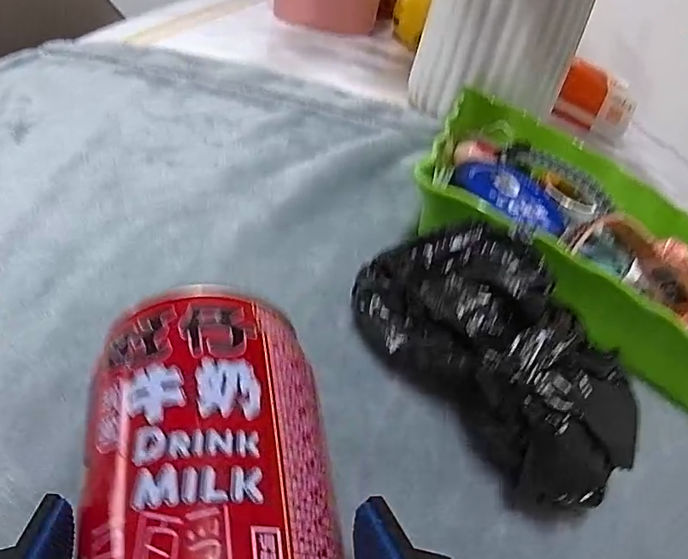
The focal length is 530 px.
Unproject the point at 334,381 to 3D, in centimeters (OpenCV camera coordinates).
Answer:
(-0.3, 3.6, 18.7)

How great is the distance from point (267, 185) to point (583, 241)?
16.2 centimetres

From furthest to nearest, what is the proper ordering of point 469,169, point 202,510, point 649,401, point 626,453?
point 469,169 → point 649,401 → point 626,453 → point 202,510

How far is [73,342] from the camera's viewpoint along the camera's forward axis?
0.553ft

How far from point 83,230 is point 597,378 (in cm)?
21.4

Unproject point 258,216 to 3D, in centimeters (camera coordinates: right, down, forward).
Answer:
(-3.9, -3.0, 24.5)

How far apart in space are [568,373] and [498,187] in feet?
0.471

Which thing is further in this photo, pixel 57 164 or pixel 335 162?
pixel 335 162

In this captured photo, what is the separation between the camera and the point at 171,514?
0.085 meters

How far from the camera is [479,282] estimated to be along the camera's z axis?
175mm

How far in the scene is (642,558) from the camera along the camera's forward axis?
0.552 feet

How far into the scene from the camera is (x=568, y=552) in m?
0.162

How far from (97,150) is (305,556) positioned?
0.812 ft

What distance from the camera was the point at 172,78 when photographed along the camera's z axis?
1.146ft

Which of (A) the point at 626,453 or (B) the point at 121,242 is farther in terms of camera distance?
(B) the point at 121,242

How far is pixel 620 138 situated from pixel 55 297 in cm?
67.0

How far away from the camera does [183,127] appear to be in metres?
0.296

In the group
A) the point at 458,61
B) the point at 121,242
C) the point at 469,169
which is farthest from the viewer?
the point at 458,61

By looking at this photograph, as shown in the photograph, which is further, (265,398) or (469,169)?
(469,169)

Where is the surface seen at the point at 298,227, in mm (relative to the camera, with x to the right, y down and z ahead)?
(-21, -24, 246)

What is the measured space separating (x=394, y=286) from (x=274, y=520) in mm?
116

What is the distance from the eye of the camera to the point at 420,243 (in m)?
0.193

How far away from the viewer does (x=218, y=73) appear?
36.8 centimetres
